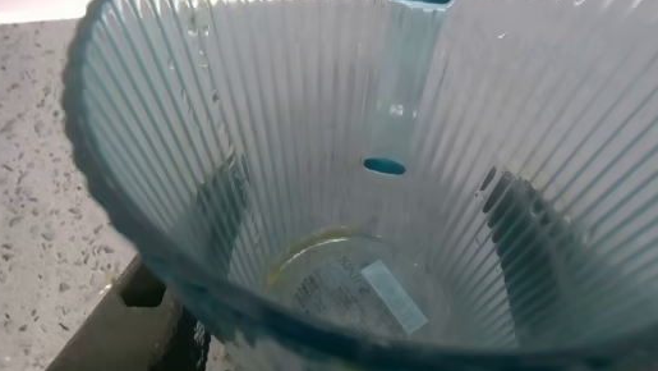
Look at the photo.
Q1. Could you figure out which of the spot at pixel (30, 12) and the spot at pixel (22, 310) is farther away? Tell me briefly.
A1. The spot at pixel (30, 12), it's more distant.

Q2. If I'm looking through this camera, how far away is the spot at pixel (23, 136)? Give it in cm. Roughly is fine. Tell me briefly.
A2. Approximately 17 centimeters.

Q3. How far is the spot at pixel (67, 232) from me, looking through this camera? Give it in cm. Roughly is fine. Tell me briefly.
A3. Close to 15 centimeters.

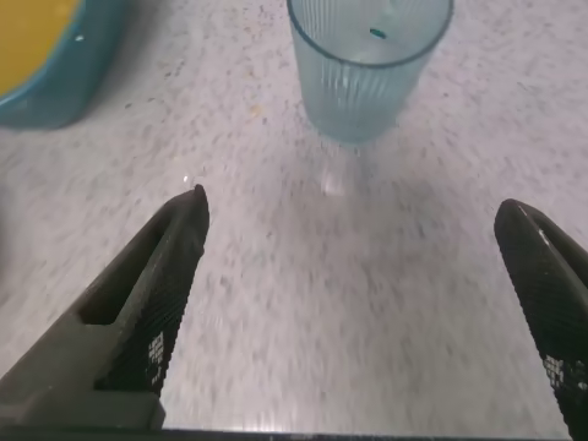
Q4. Could you figure out which of the dish located at (64, 91) and the spot at pixel (463, 47) is farther away? Tell me briefly.
A4. The spot at pixel (463, 47), it's more distant.

Q5. If I'm looking through this camera, how far away is the spot at pixel (240, 260)? Give it in cm. Roughly is fine. Tell me briefly.
A5. Approximately 28 centimeters.

Q6. How far is the spot at pixel (455, 333) from me, looking through this camera? Give it in cm. Roughly is fine. Tell me briefly.
A6. Close to 26 centimeters.

